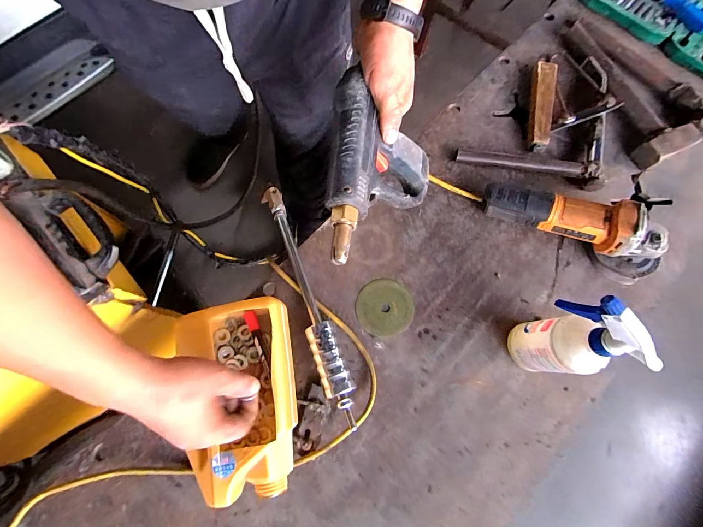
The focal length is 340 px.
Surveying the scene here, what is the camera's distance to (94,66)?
0.967 meters

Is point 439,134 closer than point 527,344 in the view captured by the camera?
No

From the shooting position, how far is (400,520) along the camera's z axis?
46.4 cm

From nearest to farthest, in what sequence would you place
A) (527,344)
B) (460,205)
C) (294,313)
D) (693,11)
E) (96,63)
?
(527,344)
(294,313)
(460,205)
(693,11)
(96,63)

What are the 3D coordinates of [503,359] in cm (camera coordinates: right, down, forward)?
(23.5, 14.8, 52.4)

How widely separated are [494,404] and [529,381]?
6.5 centimetres

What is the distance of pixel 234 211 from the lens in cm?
117.3

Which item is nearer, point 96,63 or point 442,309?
point 442,309

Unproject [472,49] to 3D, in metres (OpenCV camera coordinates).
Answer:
(0.539, -0.947, 1.510)

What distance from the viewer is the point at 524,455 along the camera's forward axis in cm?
48.7

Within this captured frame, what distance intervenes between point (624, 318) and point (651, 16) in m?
0.813

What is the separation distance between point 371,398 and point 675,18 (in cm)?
101.5

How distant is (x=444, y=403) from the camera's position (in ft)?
1.663

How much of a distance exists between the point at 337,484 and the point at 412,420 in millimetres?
136

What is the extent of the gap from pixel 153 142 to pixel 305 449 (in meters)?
1.236

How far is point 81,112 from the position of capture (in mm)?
1013

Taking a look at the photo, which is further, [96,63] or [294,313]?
[96,63]

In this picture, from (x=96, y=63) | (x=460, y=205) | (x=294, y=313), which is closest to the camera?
(x=294, y=313)

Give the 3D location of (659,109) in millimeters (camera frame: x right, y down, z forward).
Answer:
(596, -298, 660)

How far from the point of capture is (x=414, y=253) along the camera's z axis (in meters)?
0.574

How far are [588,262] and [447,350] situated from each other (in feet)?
0.965

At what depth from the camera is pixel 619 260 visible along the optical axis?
1.811 ft

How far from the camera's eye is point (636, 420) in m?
1.067
